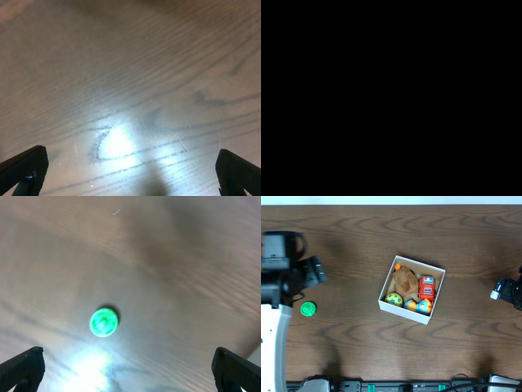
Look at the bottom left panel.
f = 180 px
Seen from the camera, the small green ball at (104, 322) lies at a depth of 0.337 meters.
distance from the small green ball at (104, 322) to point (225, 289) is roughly 0.255 meters
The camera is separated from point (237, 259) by 0.369 meters.
